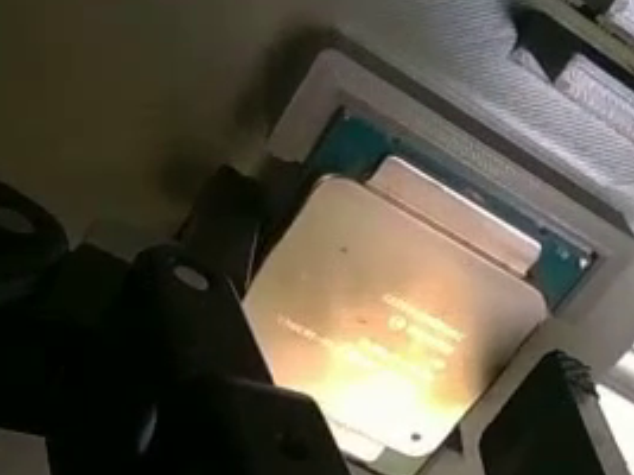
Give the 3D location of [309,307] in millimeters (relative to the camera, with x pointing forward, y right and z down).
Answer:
(144, -1, 11)

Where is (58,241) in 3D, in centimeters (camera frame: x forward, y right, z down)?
(10.9, -2.9, 0.1)

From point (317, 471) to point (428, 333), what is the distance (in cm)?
6.3

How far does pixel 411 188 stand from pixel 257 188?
0.080 feet

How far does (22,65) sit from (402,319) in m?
0.07

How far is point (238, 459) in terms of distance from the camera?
8.1 cm

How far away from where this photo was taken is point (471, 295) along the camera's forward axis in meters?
0.14

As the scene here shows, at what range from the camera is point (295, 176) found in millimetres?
141

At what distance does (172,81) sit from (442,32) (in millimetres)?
41

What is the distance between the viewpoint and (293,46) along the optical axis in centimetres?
14.2

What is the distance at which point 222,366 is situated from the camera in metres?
0.10

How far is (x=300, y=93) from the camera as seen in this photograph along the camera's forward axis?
0.441 feet

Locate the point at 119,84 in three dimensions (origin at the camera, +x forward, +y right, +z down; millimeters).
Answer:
(145, -29, -23)

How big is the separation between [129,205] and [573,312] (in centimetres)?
7.3

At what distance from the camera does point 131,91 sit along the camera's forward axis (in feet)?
0.48

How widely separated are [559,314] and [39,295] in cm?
8.3

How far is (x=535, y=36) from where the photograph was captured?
13.6cm

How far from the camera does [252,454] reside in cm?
8.2
